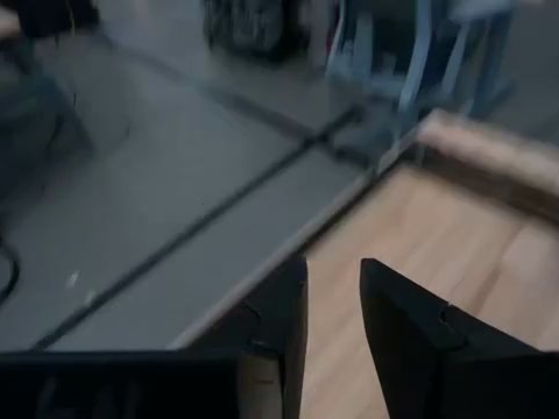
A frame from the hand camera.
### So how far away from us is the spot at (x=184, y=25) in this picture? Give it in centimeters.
I'd estimate 382 centimeters.

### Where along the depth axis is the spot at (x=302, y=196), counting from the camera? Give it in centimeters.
192 centimeters, roughly.

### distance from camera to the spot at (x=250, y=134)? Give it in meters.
The spot at (x=250, y=134) sits about 2.37 meters away.

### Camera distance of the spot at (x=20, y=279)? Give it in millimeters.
1834 millimeters from the camera.

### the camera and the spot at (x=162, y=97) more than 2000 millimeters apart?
yes

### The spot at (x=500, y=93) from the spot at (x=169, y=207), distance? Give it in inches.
Straight line: 80 inches.

